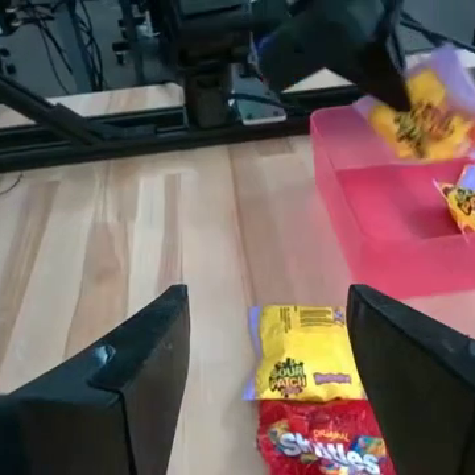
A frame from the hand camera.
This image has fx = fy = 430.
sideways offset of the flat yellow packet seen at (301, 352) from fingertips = Right 2.9 cm.
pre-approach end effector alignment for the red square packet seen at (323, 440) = Right 3.5 cm and down 12.9 cm.
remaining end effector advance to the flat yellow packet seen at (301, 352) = 13.2 cm.
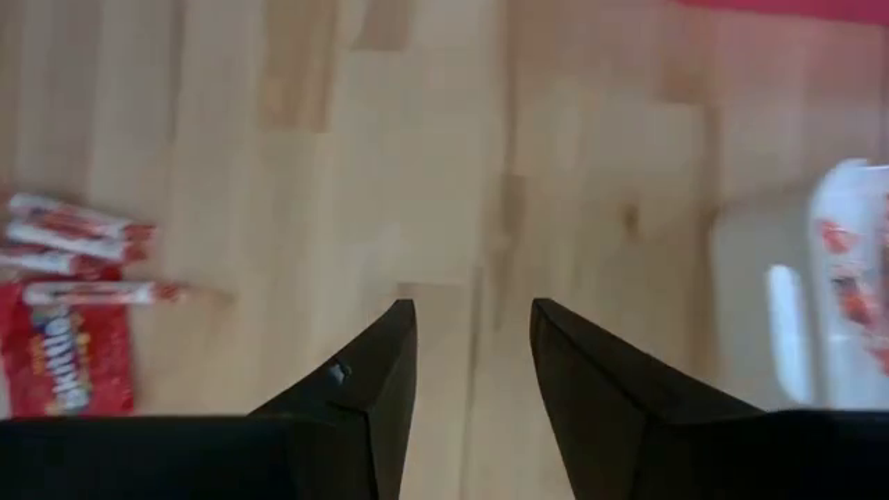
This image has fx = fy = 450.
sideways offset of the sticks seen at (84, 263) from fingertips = Left 20.6 cm.
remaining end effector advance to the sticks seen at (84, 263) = 12.9 cm.
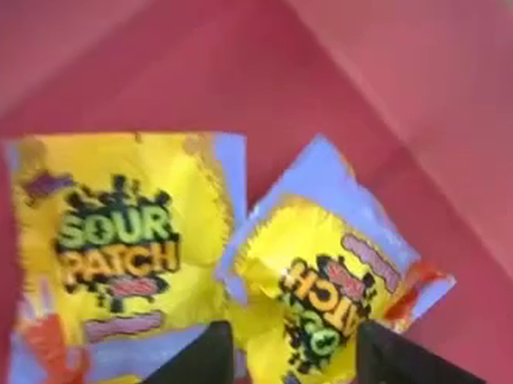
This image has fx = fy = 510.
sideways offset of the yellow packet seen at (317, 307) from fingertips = Right 1.0 cm.
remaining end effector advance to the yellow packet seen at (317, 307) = 4.3 cm.
